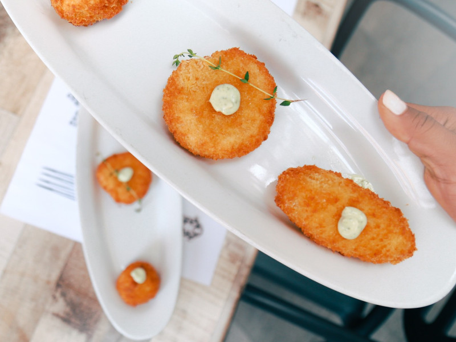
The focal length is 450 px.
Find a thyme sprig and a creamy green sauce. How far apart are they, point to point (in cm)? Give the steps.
Thyme sprig: at (241, 79), depth ≈ 23.9 cm
Creamy green sauce: at (225, 99), depth ≈ 24.1 cm
Gap in the image plane ≈ 1.3 cm
Depth gap = 24.1 − 23.9 = 0.2 cm
Distance = √(gap in the image plane² + depth gap²) = √(1.3² + 0.2²) = 1.3 cm
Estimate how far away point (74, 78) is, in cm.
23.4
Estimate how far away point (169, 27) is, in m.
0.265
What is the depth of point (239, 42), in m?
0.270
